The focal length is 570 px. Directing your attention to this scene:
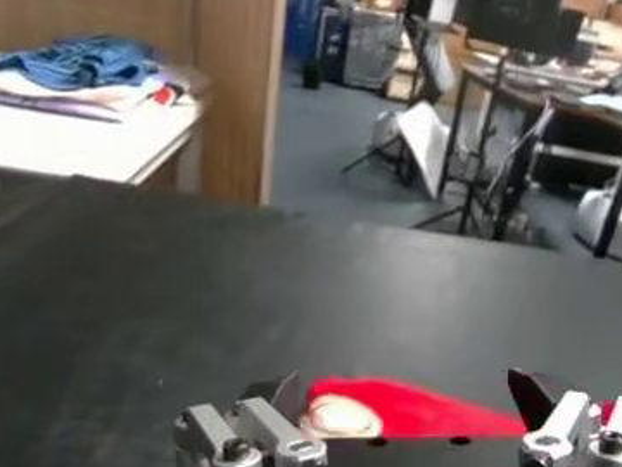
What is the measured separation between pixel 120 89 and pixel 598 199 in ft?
8.701

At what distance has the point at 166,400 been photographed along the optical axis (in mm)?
331

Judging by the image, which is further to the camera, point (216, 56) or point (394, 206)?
point (394, 206)

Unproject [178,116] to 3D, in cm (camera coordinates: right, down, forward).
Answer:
(-20.8, -18.7, 95.1)

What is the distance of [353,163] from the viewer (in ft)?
11.504

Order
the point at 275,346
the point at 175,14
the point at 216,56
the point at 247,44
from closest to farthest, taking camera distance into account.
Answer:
the point at 275,346
the point at 247,44
the point at 216,56
the point at 175,14

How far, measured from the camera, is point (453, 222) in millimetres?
2823

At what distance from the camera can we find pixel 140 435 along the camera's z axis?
0.998 ft

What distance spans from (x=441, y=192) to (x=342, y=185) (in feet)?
1.915

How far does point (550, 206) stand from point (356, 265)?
325.5 cm

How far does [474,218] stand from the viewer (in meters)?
2.467

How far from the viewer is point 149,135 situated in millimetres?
835

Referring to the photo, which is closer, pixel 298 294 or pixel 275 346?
pixel 275 346

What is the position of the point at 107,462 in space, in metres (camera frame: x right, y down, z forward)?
(-0.097, 0.111, 0.286)

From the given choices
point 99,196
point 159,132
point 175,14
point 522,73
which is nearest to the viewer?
point 99,196

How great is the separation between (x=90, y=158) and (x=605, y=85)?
9.652 ft

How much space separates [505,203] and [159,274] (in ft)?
6.684

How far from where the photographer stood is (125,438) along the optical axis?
0.301 m

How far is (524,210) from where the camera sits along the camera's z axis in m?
3.253

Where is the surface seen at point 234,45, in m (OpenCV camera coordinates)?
(-0.141, -0.353, 1.106)

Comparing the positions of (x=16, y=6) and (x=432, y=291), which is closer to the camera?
(x=432, y=291)

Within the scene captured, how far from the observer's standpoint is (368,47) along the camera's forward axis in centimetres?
612.0

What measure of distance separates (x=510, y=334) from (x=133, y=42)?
2.750 ft
